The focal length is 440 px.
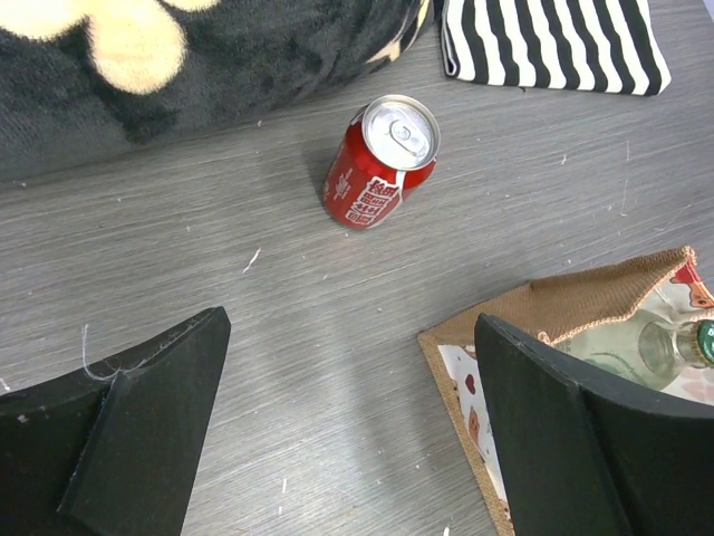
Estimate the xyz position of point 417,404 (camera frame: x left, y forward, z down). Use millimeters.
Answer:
(-51, 364, 112)

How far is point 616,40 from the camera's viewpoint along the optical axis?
0.51 m

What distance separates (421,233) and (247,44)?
22.2 cm

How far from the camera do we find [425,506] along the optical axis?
0.35 meters

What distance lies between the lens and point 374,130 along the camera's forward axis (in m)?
0.28

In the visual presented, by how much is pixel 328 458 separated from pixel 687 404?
11.77 inches

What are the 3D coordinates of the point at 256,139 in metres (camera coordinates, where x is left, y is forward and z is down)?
(0.087, 0.377, -0.113)

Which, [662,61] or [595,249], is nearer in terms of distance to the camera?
[595,249]

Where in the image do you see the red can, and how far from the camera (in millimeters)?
[382,162], 276 millimeters

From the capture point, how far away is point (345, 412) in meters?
0.35

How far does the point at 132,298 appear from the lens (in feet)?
1.07

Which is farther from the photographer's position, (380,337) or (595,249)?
(595,249)

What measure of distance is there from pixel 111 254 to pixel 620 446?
0.35 meters

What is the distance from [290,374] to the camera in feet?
1.13

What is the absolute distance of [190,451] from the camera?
0.380 feet

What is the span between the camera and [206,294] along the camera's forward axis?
1.115ft

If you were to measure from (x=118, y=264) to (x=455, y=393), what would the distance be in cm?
28.4

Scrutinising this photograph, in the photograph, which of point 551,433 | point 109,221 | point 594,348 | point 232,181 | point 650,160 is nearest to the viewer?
point 551,433
